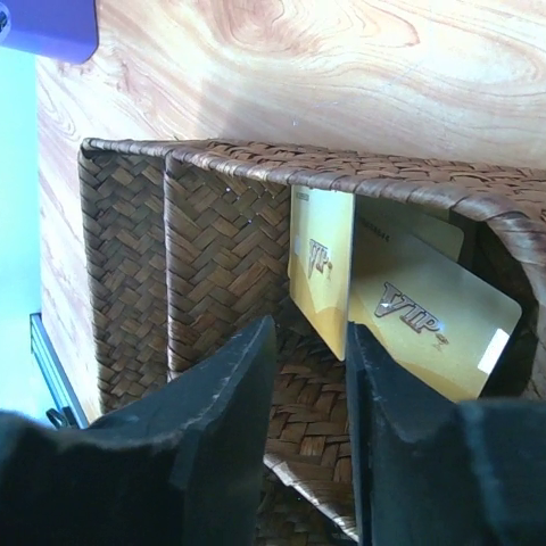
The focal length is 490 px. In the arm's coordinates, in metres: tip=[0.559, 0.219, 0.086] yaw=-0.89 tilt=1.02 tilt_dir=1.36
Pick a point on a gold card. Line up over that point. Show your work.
Gold card: at (441, 319)
Going straight down, the gripper lands at: (402, 305)
Error right in the image ≈ 0.017 m
Error up in the image ≈ -0.002 m
Image right, in the arm's axes = (cos(yaw), sin(yaw)) = (cos(-0.89), sin(-0.89)) = (0.629, -0.777)
Image up, in the arm's axes = (-sin(yaw), cos(yaw)) = (0.777, 0.629)
Move = error right · image right + error up · image up = 0.017 · (0.629, -0.777) + (-0.002) · (0.777, 0.629) = (0.009, -0.014) m
Goal = tip + move = (0.559, 0.219) + (0.009, -0.014) = (0.568, 0.205) m
Distance to move = √(0.009² + (-0.014)²) = 0.017 m
Lined up already (within 0.02 m)? 0.017 < 0.02, so yes
